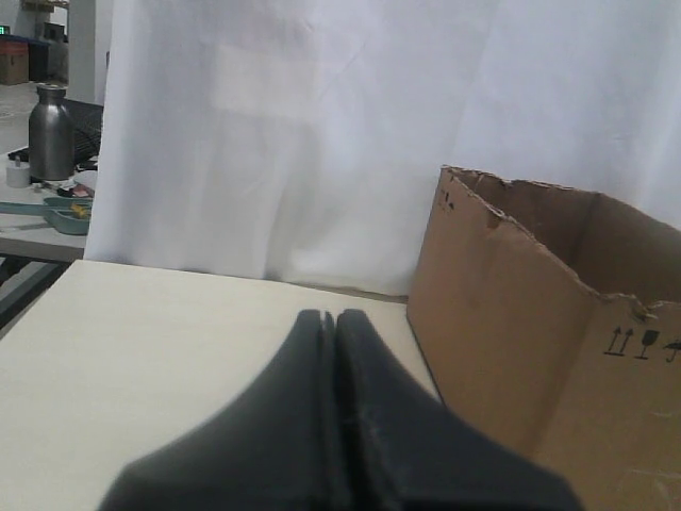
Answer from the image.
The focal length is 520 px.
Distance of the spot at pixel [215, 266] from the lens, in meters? ~0.662 m
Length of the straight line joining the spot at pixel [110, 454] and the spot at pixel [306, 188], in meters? ~0.353 m
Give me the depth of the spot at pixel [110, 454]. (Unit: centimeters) ~37.8 cm
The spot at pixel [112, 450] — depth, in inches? ~15.0 in
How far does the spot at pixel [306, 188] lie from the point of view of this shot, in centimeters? ~63.3 cm
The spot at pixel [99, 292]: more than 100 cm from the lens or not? No
